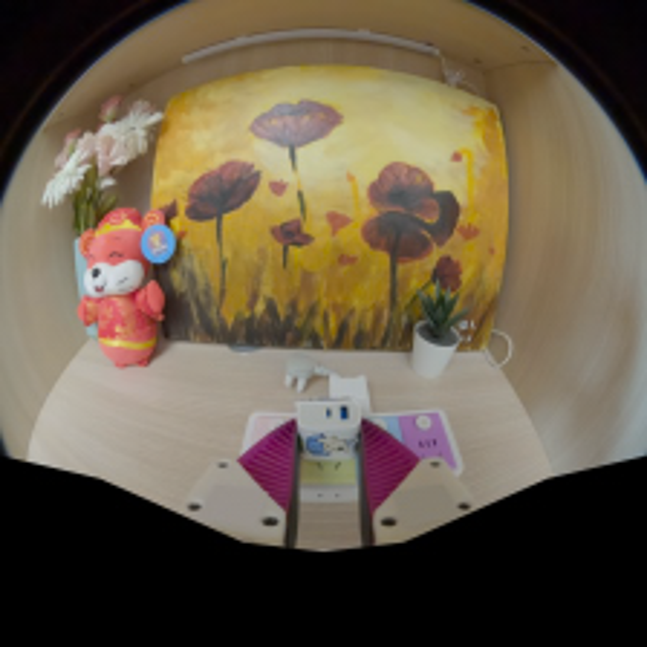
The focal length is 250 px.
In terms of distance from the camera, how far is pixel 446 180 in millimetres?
245

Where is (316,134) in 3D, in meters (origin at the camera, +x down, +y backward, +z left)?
(-0.218, -0.233, 0.009)

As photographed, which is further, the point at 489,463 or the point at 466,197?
the point at 466,197

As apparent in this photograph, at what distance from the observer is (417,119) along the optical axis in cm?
21.6

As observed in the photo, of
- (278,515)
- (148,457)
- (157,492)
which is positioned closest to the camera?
(278,515)

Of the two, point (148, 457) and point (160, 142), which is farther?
point (160, 142)

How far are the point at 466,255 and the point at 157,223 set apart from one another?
1.301ft

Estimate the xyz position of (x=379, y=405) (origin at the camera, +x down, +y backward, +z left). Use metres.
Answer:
(0.091, -0.262, -0.061)

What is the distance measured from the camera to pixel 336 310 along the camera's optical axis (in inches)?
12.31

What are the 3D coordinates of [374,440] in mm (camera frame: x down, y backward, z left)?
(63, -123, -27)

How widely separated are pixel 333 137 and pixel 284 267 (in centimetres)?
17.0

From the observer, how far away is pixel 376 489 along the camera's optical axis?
0.269ft

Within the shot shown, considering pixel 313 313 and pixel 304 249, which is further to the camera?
pixel 313 313

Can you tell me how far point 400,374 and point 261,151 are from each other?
322 mm

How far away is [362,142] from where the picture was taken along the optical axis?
0.235 meters

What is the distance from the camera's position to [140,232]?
0.808 feet

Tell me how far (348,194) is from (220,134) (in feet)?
0.609

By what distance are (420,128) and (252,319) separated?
0.329 metres

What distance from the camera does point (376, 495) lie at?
7.8 cm

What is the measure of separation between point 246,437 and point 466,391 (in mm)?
259

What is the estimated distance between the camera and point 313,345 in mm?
333

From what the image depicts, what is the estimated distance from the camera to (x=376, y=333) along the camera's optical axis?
32.4cm

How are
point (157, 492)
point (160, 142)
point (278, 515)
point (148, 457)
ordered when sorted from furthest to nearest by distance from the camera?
point (160, 142) → point (148, 457) → point (157, 492) → point (278, 515)
